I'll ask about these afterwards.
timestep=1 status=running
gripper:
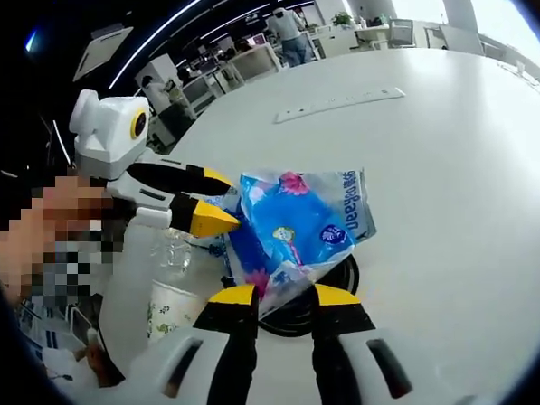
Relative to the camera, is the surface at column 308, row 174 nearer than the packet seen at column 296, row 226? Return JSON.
{"answer": false}
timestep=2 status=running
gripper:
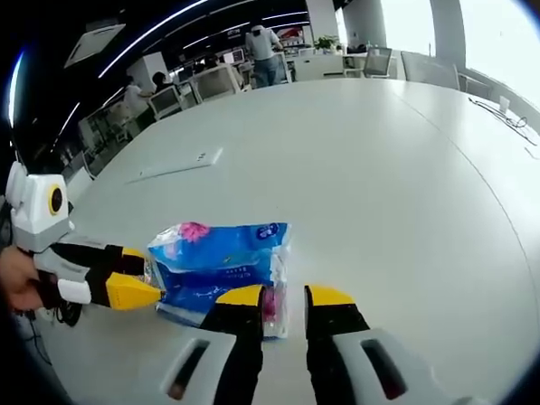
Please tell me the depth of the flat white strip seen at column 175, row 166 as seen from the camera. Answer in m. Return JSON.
{"answer_m": 0.355}
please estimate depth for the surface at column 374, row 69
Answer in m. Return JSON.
{"answer_m": 1.552}
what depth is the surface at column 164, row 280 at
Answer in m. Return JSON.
{"answer_m": 0.154}
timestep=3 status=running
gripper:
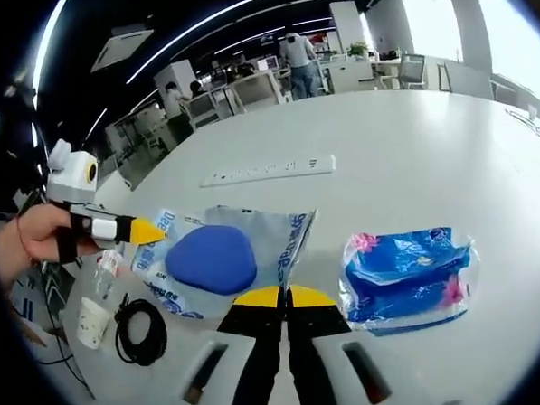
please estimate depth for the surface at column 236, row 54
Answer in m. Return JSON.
{"answer_m": 2.439}
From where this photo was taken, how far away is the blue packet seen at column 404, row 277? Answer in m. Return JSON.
{"answer_m": 0.123}
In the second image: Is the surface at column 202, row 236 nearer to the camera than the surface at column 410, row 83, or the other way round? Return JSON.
{"answer": "surface at column 202, row 236"}
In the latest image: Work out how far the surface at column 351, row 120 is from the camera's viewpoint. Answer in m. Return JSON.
{"answer_m": 0.443}
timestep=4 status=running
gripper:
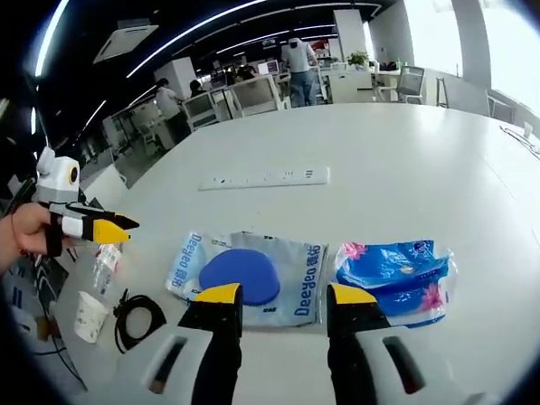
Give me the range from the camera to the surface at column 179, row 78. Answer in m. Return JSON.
{"answer_m": 4.301}
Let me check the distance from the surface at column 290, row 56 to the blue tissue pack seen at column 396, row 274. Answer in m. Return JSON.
{"answer_m": 2.661}
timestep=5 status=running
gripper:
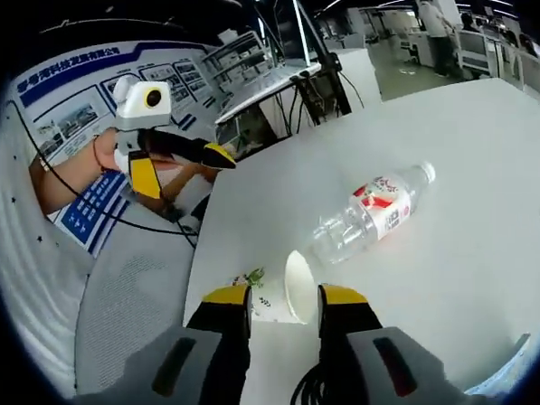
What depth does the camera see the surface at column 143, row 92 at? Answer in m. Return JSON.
{"answer_m": 0.165}
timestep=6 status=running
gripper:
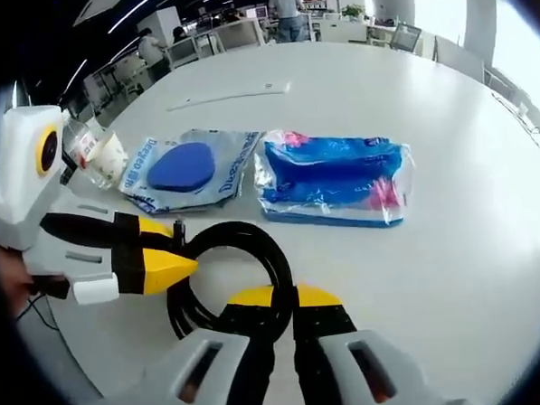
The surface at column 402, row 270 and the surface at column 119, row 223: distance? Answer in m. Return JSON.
{"answer_m": 0.222}
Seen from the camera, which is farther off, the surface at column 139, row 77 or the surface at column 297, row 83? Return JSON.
{"answer": "surface at column 139, row 77"}
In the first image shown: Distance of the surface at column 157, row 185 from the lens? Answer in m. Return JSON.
{"answer_m": 0.187}
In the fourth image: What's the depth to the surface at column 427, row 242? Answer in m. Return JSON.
{"answer_m": 0.169}
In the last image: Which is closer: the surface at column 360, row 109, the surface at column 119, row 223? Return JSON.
{"answer": "surface at column 119, row 223"}
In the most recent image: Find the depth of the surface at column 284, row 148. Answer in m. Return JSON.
{"answer_m": 0.175}
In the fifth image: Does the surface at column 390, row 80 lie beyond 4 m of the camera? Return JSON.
{"answer": false}
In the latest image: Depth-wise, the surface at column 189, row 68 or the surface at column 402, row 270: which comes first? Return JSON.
{"answer": "surface at column 402, row 270"}
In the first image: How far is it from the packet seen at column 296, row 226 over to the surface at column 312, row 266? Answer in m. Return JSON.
{"answer_m": 0.046}
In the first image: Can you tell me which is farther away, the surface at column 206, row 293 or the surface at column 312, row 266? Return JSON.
{"answer": "surface at column 206, row 293"}
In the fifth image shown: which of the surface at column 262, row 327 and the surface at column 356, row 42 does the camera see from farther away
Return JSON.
{"answer": "surface at column 356, row 42"}
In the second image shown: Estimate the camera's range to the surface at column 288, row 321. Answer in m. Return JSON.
{"answer_m": 0.123}
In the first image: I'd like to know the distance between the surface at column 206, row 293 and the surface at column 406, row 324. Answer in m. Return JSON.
{"answer_m": 0.211}
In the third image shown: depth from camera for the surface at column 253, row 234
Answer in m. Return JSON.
{"answer_m": 0.178}
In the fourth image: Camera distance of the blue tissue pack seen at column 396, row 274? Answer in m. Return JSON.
{"answer_m": 0.155}
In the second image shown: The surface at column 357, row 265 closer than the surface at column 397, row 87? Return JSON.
{"answer": true}
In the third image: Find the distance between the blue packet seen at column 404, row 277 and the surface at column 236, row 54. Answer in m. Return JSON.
{"answer_m": 3.490}
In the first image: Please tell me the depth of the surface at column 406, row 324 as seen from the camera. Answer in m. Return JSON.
{"answer_m": 0.100}
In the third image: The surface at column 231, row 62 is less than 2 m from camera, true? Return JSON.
{"answer": false}
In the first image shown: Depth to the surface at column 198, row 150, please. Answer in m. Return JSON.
{"answer_m": 0.495}
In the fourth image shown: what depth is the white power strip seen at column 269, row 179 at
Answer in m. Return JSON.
{"answer_m": 0.388}
